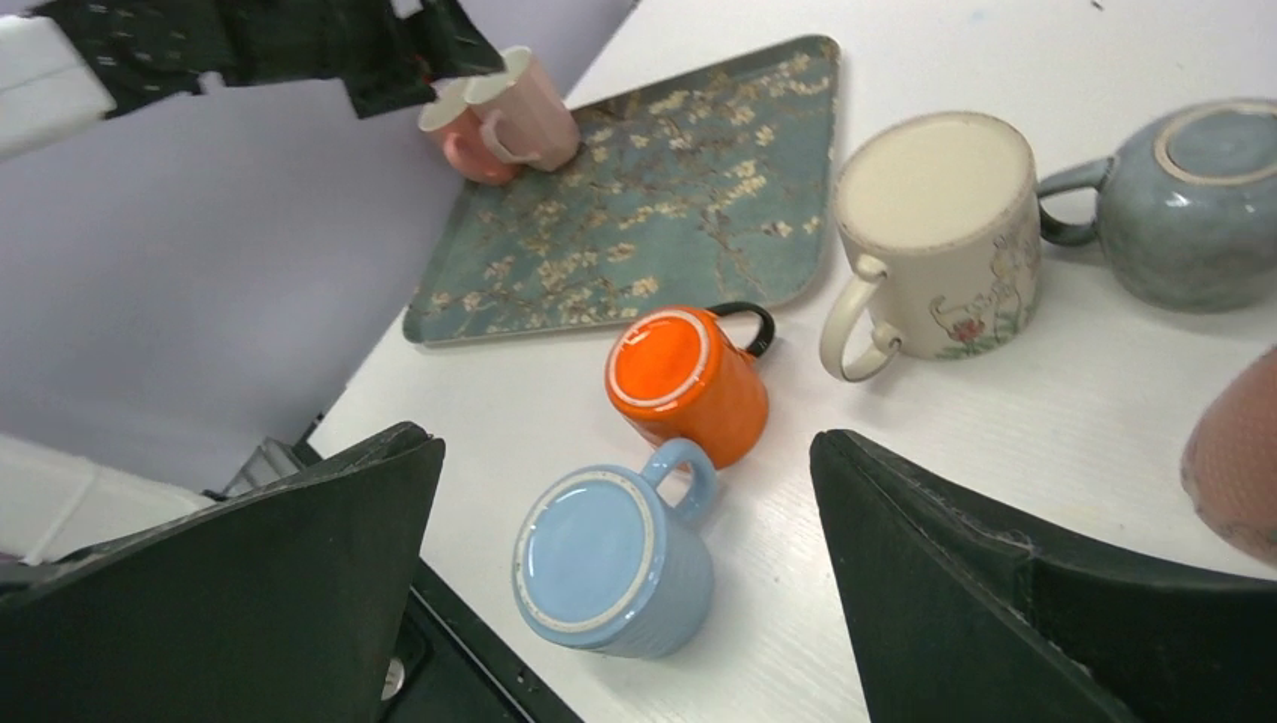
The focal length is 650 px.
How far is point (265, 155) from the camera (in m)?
0.644
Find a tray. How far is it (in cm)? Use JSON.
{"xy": [676, 219], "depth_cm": 58.1}
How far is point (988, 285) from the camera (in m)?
0.344
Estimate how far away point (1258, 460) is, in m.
0.249
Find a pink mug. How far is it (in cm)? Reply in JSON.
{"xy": [529, 131], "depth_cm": 66.2}
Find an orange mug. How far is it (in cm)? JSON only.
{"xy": [684, 384], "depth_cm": 38.7}
